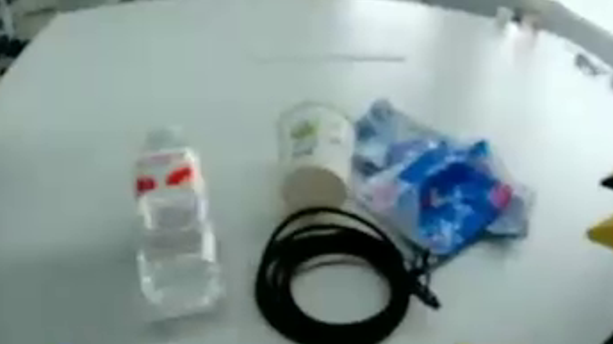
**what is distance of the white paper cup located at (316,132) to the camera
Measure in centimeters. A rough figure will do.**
Approximately 30cm.

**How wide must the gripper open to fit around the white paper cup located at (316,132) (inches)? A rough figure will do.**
Around 2in, I'd say.

